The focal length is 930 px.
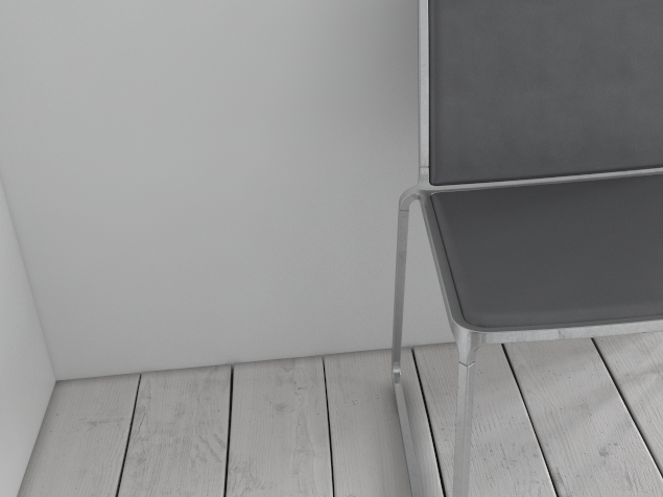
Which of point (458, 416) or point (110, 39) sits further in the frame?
point (110, 39)

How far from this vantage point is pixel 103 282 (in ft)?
5.55

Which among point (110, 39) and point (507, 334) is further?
point (110, 39)

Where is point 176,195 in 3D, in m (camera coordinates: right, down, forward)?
(-0.27, -0.09, 1.61)

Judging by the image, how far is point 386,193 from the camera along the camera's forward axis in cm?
163

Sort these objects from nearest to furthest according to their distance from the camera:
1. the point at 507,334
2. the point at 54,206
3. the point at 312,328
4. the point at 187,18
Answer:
the point at 507,334 → the point at 187,18 → the point at 54,206 → the point at 312,328

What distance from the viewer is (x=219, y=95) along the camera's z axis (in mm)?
1525

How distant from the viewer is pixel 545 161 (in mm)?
1394

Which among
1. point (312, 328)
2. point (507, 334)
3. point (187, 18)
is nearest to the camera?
point (507, 334)

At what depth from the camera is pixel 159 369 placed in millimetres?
1795

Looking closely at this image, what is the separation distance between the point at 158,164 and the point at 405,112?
43 cm

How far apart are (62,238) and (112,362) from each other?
28 cm

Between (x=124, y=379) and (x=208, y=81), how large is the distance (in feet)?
2.01

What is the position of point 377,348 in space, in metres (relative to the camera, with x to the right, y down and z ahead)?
(0.09, 0.19, 1.80)

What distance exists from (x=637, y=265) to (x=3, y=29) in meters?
1.01

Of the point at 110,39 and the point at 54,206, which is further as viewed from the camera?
the point at 54,206

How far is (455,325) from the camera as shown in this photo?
1.07 m

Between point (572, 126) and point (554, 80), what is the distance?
0.25ft

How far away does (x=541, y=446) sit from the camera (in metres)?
1.53

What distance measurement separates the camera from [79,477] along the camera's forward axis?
1.56 m

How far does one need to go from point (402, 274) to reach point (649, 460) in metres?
0.50

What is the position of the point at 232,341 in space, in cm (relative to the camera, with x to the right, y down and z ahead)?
(-19, 18, 177)

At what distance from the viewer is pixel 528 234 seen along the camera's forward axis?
1.24 m
